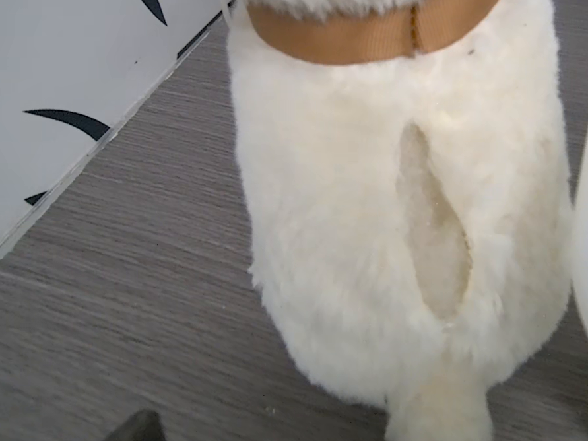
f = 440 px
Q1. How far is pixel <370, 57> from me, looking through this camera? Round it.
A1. 9 cm.

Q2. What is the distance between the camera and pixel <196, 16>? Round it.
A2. 37 cm, roughly.

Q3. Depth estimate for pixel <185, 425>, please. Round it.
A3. Close to 17 cm.

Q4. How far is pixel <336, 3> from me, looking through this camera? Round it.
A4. Approximately 8 cm.

